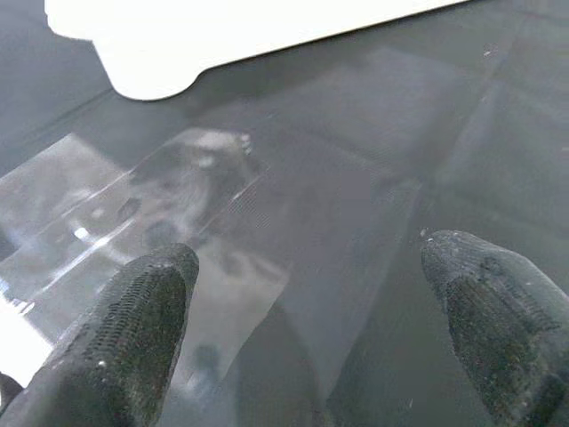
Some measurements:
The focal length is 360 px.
Looking through the camera, pixel 137,197 is about 19.2 cm away.
From pixel 500,83 to pixel 432,117 it is 6.6 cm.
In the depth comparison of pixel 500,83 and pixel 36,286, the closer one is pixel 36,286.
As far as I can tell, pixel 432,117 is 23.0 cm from the camera.
Of pixel 147,263 and pixel 288,410, the lower depth value goes to pixel 147,263.
